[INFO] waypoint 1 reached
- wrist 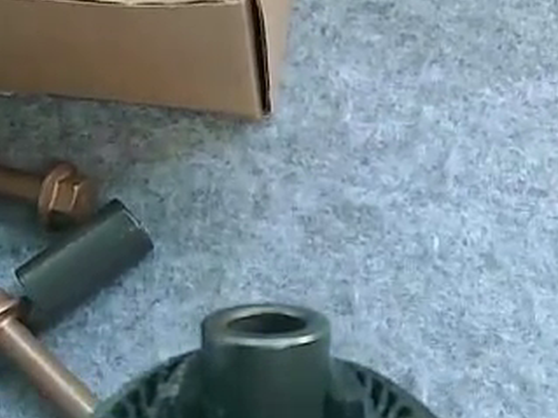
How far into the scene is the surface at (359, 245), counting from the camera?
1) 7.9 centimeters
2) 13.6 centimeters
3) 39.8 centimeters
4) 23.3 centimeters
4
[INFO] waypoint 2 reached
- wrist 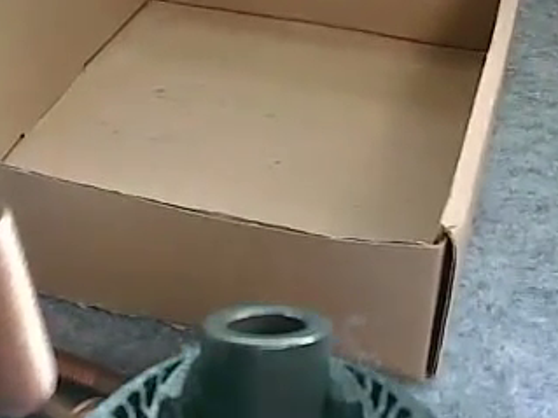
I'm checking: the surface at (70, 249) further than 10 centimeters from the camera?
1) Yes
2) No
1
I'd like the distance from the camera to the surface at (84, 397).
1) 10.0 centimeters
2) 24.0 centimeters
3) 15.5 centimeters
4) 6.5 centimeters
2
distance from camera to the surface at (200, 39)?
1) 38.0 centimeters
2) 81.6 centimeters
1
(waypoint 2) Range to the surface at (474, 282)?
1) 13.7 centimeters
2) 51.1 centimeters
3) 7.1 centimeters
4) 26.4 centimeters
4
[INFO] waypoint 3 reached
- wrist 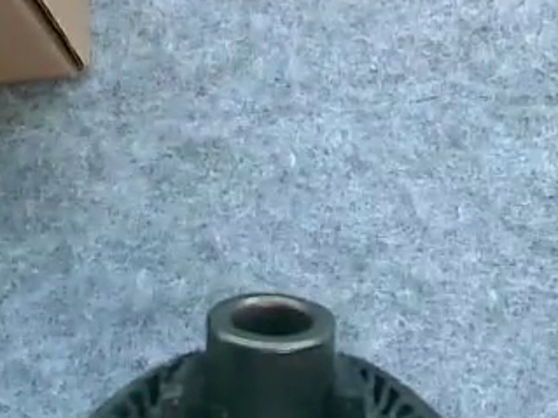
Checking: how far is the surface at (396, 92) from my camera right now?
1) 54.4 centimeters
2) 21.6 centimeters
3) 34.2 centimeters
2
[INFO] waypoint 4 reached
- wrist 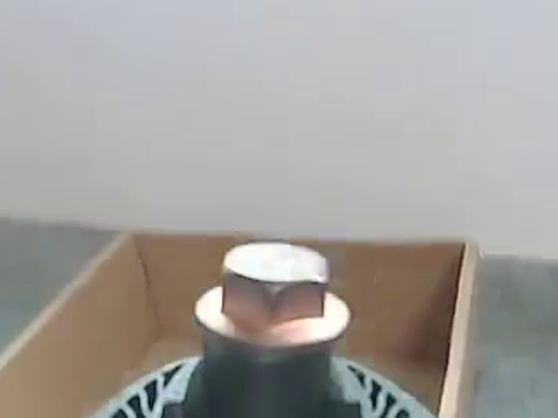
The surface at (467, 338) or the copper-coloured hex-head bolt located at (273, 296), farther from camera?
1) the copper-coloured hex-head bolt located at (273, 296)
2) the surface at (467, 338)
2
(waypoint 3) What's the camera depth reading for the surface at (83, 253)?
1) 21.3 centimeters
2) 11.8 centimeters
1
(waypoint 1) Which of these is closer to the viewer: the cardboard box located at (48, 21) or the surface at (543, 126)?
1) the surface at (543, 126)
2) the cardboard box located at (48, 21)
2
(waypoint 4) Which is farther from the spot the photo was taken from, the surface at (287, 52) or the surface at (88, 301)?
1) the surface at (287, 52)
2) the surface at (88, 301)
1
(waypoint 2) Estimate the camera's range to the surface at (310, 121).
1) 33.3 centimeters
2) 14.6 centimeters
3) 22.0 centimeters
1
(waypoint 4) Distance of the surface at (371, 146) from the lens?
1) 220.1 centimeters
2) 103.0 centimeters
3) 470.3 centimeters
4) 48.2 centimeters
4
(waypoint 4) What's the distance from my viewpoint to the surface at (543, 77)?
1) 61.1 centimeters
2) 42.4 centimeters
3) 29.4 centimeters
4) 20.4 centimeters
2
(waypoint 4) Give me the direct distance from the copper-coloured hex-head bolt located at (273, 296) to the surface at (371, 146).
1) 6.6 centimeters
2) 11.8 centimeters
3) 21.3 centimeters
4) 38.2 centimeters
4
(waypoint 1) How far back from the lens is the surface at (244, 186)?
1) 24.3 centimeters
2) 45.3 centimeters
1
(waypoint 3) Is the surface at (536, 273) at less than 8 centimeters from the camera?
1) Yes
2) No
2
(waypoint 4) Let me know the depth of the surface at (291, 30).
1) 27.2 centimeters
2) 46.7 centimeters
2
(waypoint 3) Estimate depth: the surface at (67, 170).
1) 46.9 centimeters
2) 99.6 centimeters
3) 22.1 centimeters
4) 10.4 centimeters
3
